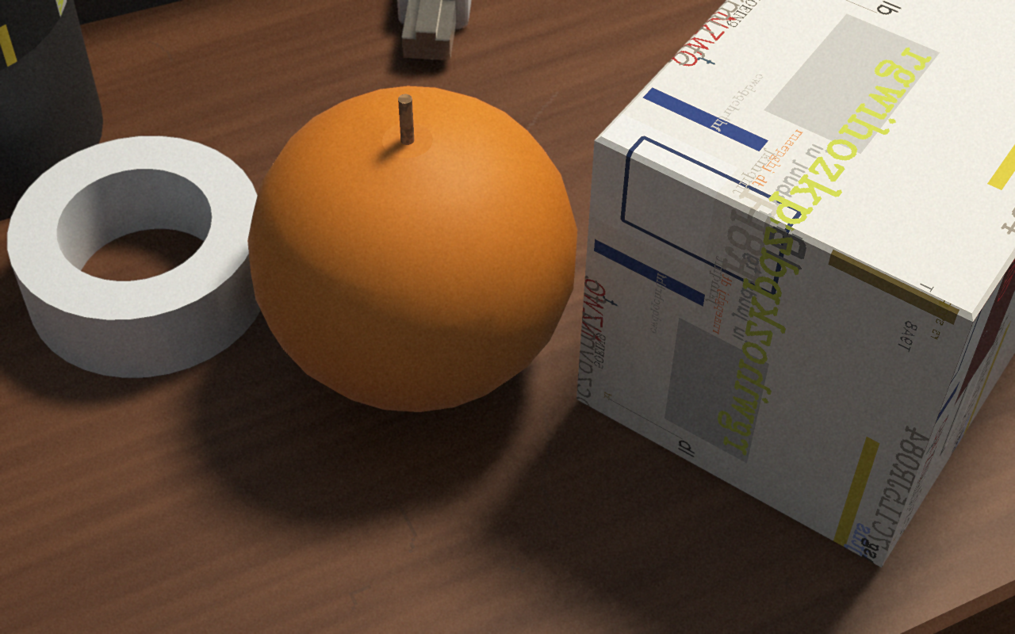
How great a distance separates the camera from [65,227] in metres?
0.332

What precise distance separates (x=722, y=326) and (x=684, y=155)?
3.4 cm

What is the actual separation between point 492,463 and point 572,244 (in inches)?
1.86

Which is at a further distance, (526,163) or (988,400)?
(988,400)

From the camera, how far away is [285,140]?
0.370m

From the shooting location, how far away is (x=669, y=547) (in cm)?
30.0

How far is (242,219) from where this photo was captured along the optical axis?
1.076 ft

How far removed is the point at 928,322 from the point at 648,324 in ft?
0.195

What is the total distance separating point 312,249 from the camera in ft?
0.924

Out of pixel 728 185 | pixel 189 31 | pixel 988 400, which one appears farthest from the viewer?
pixel 189 31

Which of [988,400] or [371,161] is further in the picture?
[988,400]

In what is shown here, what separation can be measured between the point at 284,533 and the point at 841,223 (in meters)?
0.122

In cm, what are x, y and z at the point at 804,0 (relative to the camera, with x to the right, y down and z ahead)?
(5.4, -5.8, 28.7)

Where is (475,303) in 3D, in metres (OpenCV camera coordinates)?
(-0.006, -0.002, 0.282)

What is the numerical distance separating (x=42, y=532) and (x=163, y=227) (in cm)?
8.0

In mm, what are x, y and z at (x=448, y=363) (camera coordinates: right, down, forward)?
(-11, 8, 287)

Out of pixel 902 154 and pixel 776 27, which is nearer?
pixel 902 154

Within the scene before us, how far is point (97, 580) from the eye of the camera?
0.295m

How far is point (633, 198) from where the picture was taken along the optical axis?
0.269m

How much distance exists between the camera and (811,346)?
10.49 inches

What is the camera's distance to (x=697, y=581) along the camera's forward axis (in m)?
0.296

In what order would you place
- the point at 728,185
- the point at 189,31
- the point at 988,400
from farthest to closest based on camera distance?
the point at 189,31, the point at 988,400, the point at 728,185

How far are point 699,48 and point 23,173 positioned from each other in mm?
158
